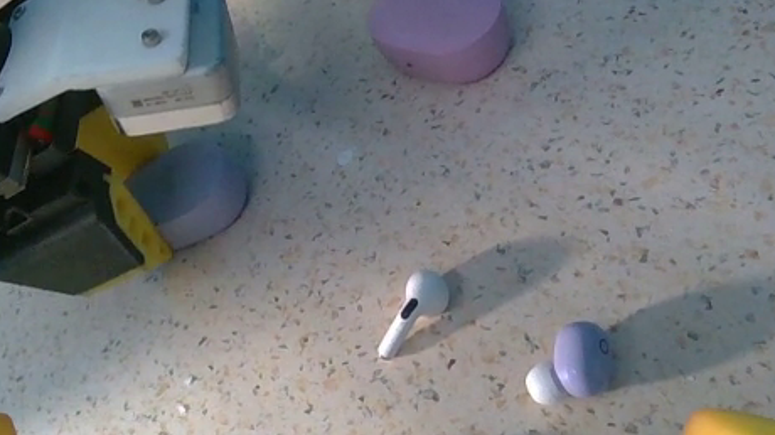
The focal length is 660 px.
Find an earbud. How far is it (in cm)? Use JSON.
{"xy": [580, 371], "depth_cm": 18.2}
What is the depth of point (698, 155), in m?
0.209
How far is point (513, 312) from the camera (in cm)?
21.3
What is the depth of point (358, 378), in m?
0.226
